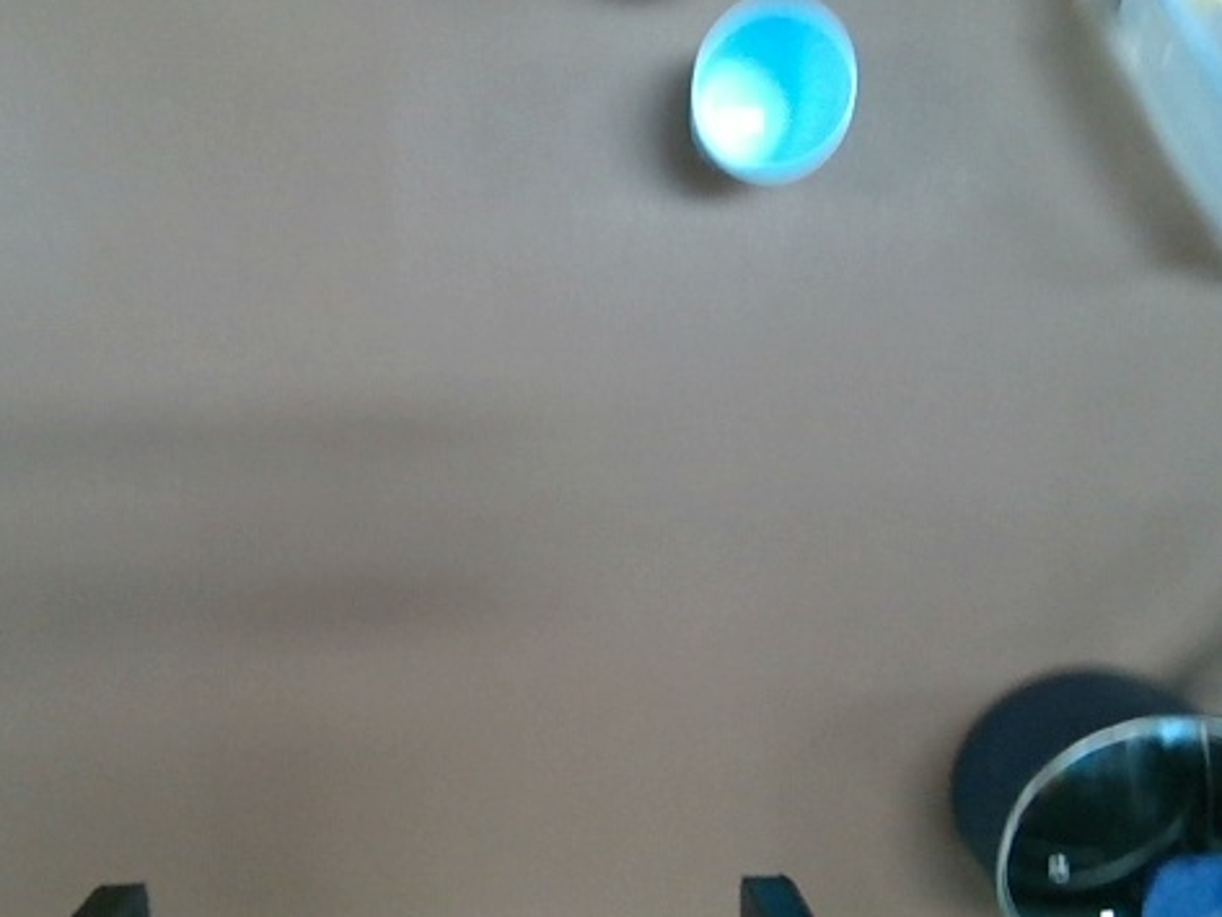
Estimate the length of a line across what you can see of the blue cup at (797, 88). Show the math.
Actual size ~ 8.6 cm
Edges: (692, 88), (855, 88)
Size in the image = 855 - 692 = 163 px
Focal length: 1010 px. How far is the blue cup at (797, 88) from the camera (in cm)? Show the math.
Distance from the camera = focal length * actual size / size in the image = 1010 * 8.6 / 163 = 53.3 cm
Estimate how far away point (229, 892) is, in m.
0.679
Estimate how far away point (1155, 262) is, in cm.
55.3
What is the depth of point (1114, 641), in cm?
61.1
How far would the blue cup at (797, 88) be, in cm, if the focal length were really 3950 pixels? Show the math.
Distance from the camera = focal length * actual size / size in the image = 3950 * 8.6 / 163 = 208.4 cm
